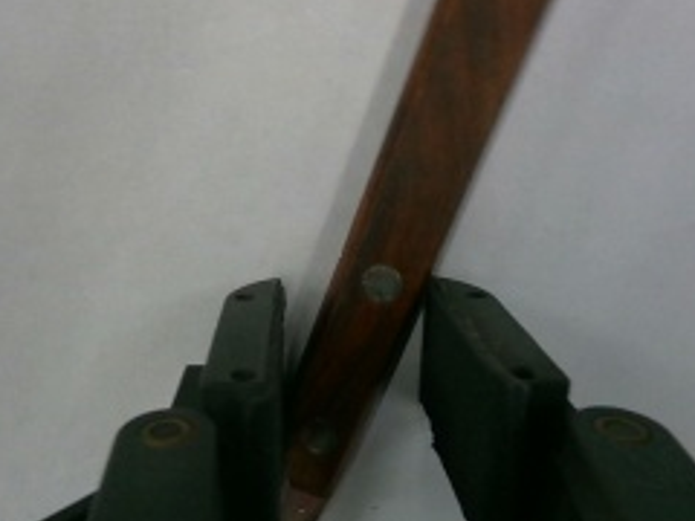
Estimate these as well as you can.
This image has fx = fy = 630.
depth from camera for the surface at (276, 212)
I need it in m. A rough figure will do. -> 0.11 m
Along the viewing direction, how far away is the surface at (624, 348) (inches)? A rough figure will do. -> 4 in
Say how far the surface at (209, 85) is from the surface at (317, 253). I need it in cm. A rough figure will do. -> 3 cm
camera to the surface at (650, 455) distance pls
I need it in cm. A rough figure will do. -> 6 cm
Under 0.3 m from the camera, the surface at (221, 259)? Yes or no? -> yes
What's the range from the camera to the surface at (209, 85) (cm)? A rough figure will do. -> 10 cm
